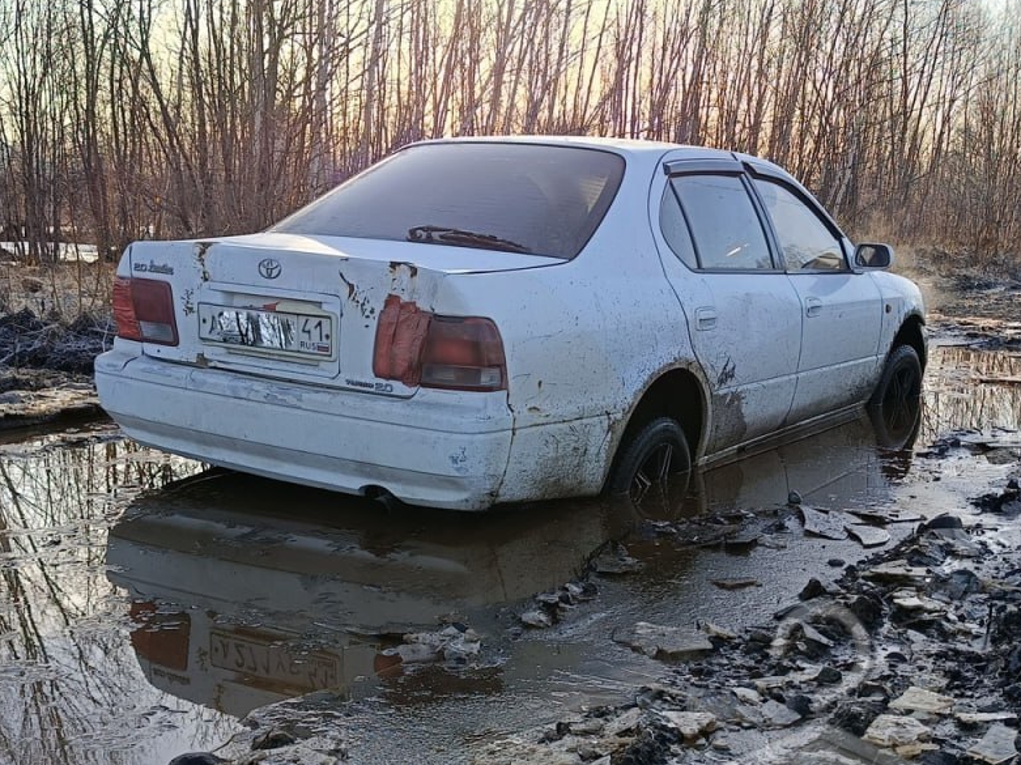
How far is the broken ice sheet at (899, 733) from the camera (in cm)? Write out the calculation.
Edge pixels: (873, 720), (936, 747)
Real size ≈ 17.4 cm
Apparent size = √((936 - 873)² + (747 - 720)²) = 69 px
Focal length ≈ 1220 px
Distance = focal length × real size / apparent size = 1220 × 17.4 / 69 = 307.7 cm
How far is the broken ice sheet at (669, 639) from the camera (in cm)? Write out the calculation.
Edge pixels: (614, 637), (713, 647)
Real size ≈ 30.6 cm
Apparent size = √((713 - 614)² + (647 - 637)²) = 100 px
Distance = focal length × real size / apparent size = 1220 × 30.6 / 100 = 373.3 cm
